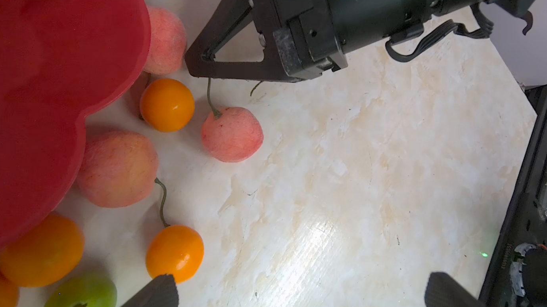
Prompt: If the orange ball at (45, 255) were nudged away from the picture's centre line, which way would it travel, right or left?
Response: left

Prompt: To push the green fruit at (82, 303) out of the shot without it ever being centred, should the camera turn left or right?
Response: right

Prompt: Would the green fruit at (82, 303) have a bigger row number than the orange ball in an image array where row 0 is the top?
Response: yes

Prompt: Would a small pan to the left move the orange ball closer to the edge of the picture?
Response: no

